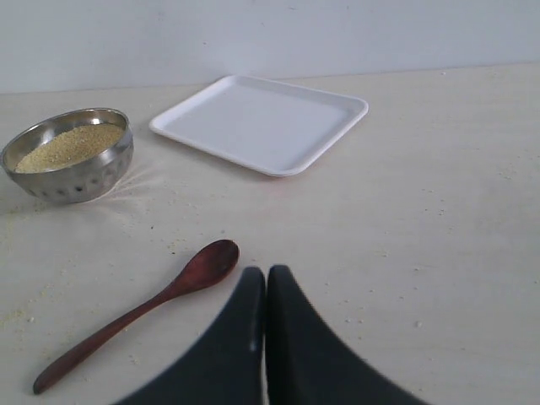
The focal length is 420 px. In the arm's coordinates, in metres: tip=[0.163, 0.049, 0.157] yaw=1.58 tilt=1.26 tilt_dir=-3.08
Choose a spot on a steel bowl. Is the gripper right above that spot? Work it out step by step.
Steel bowl: at (81, 181)
Spot straight below the gripper: below the picture
Offset right in the picture ≈ -0.211 m
Offset up in the picture ≈ 0.262 m
Picture right, in the arm's axes = (cos(yaw), sin(yaw)) = (cos(1.58), sin(1.58)) = (-0.009, 1.000)
Picture up, in the arm's axes = (-sin(yaw), cos(yaw)) = (-1.000, -0.009)
Move = offset right * picture right + offset up * picture up = -0.211 * (-0.009, 1.000) + 0.262 * (-1.000, -0.009) = (-0.260, -0.213) m
Target = tip + move = (0.163, 0.049) + (-0.260, -0.213) = (-0.097, -0.164) m
Distance to move = sqrt((-0.260)^2 + (-0.213)^2) = 0.336 m
Lined up (within 0.02 m)? 0.336 >= 0.02, so no
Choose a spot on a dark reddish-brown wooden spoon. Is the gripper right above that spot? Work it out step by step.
Dark reddish-brown wooden spoon: at (214, 261)
Spot straight below the gripper: below the picture
Offset right in the picture ≈ -0.071 m
Offset up in the picture ≈ 0.169 m
Picture right, in the arm's axes = (cos(yaw), sin(yaw)) = (cos(1.58), sin(1.58)) = (-0.009, 1.000)
Picture up, in the arm's axes = (-sin(yaw), cos(yaw)) = (-1.000, -0.009)
Move = offset right * picture right + offset up * picture up = -0.071 * (-0.009, 1.000) + 0.169 * (-1.000, -0.009) = (-0.168, -0.073) m
Target = tip + move = (0.163, 0.049) + (-0.168, -0.073) = (-0.005, -0.024) m
Distance to move = sqrt((-0.168)^2 + (-0.073)^2) = 0.183 m
Lined up (within 0.02 m)? 0.183 >= 0.02, so no
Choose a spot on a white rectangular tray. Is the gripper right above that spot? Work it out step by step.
White rectangular tray: at (271, 126)
Spot straight below the gripper: below the picture
Offset right in the picture ≈ -0.020 m
Offset up in the picture ≈ 0.405 m
Picture right, in the arm's axes = (cos(yaw), sin(yaw)) = (cos(1.58), sin(1.58)) = (-0.009, 1.000)
Picture up, in the arm's axes = (-sin(yaw), cos(yaw)) = (-1.000, -0.009)
Move = offset right * picture right + offset up * picture up = -0.020 * (-0.009, 1.000) + 0.405 * (-1.000, -0.009) = (-0.405, -0.024) m
Target = tip + move = (0.163, 0.049) + (-0.405, -0.024) = (-0.242, 0.025) m
Distance to move = sqrt((-0.405)^2 + (-0.024)^2) = 0.406 m
Lined up (within 0.02 m)? 0.406 >= 0.02, so no
